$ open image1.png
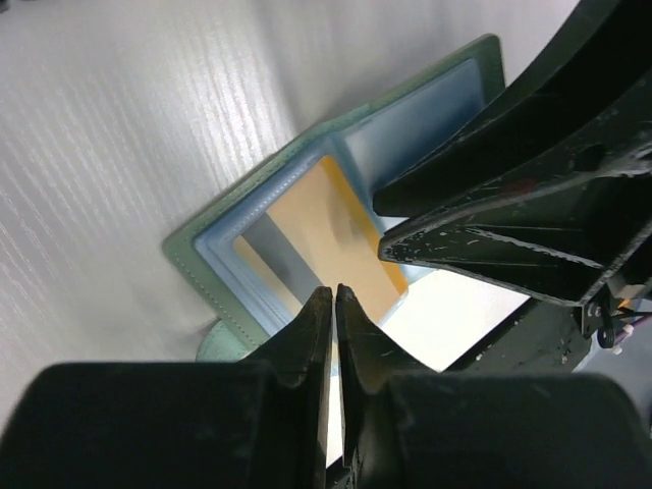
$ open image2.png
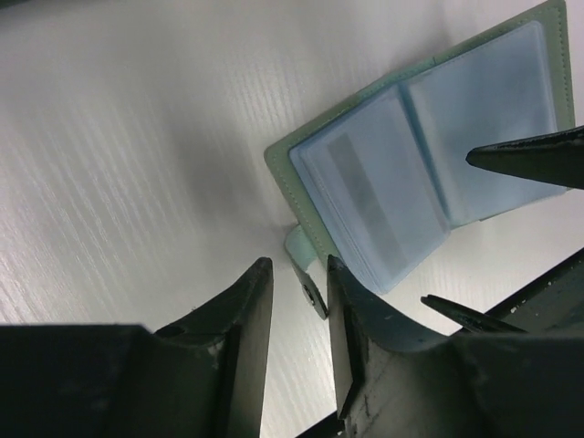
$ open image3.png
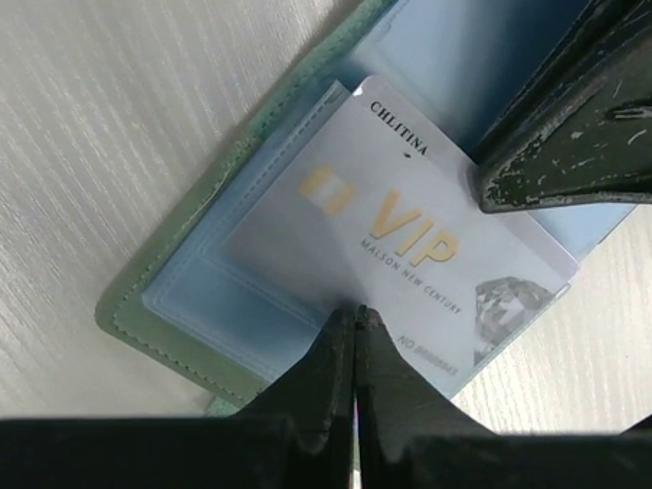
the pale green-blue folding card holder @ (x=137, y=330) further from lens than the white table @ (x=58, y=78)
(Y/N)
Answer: Y.
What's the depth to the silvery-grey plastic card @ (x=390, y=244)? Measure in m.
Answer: 0.14 meters.
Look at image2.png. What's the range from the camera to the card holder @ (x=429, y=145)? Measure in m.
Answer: 0.19 meters.
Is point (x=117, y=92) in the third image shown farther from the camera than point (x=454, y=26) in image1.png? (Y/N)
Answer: N.
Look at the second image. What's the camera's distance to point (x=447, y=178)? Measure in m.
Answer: 0.20 meters.
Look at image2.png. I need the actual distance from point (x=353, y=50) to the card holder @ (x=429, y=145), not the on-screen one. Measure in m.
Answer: 0.06 meters.
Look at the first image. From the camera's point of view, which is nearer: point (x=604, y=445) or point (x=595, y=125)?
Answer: Point (x=604, y=445).
